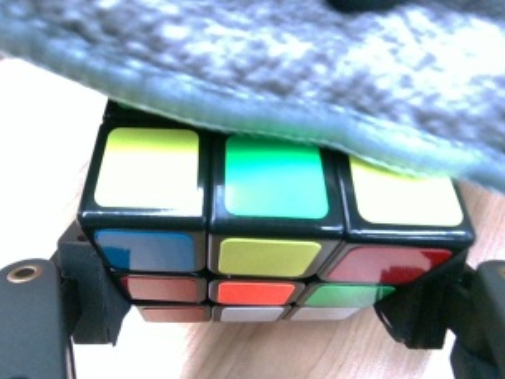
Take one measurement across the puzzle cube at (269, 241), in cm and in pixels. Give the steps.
Actual span ≈ 6.5 cm
Edges: (82, 201), (422, 274)
Span in the image = √((422 − 82)² + (274 − 201)²) = 348 px
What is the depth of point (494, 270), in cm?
6.6
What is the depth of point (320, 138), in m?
0.064
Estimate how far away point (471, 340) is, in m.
0.067
